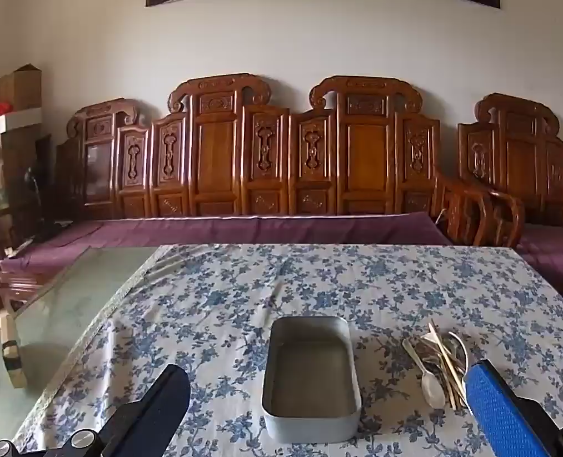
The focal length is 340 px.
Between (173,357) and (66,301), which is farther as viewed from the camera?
(66,301)

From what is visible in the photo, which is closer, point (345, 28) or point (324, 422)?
point (324, 422)

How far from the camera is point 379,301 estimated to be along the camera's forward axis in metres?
0.661

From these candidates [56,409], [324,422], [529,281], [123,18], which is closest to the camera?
[324,422]

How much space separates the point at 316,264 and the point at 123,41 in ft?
5.443

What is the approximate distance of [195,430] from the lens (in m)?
0.387

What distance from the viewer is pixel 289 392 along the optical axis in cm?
44.8

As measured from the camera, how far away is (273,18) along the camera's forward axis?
1.438m

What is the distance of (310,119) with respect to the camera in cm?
152.5

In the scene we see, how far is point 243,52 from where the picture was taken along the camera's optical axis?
1.508 m

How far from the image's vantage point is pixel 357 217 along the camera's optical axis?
57.20 inches

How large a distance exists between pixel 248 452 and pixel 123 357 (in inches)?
11.66

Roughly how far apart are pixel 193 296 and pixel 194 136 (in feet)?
3.583

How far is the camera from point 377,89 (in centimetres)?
144.4

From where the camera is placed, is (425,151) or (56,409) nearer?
(56,409)

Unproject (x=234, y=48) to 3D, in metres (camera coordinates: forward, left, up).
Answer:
(1.506, 0.251, 0.888)

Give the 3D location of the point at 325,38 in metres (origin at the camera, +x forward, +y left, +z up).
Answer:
(1.440, -0.176, 0.910)

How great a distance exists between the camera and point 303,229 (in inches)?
53.51

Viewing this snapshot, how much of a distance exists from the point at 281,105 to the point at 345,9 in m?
0.581

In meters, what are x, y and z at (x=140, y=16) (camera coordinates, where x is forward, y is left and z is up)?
(1.489, 0.799, 1.162)

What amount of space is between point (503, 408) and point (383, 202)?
1.506m

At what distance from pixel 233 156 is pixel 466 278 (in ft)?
3.867

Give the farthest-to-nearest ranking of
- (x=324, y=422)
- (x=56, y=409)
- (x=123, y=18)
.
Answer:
(x=123, y=18), (x=56, y=409), (x=324, y=422)
